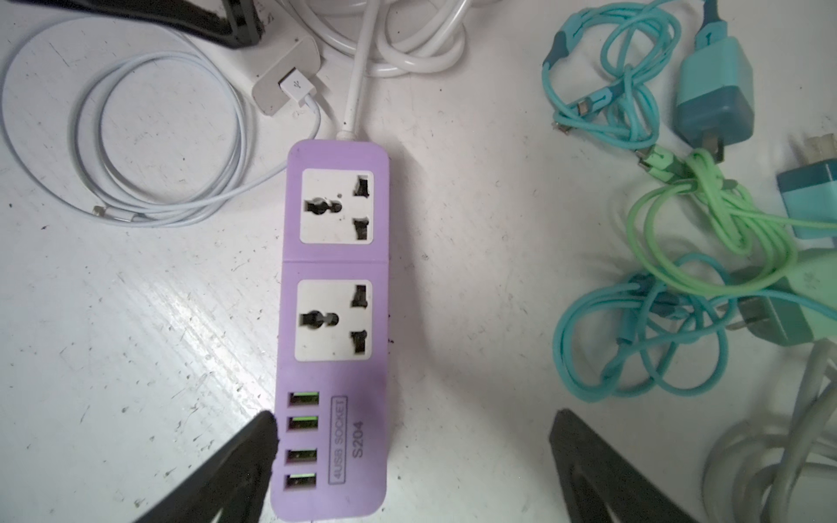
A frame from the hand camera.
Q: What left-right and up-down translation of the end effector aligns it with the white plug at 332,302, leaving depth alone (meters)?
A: 0.037 m to the left, then 0.010 m up
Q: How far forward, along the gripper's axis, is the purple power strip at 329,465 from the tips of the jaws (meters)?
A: Approximately 0.014 m
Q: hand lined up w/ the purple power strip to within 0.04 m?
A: No
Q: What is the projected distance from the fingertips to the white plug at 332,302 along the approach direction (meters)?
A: Approximately 0.050 m
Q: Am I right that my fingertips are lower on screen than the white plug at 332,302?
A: Yes
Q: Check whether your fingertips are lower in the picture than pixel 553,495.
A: No
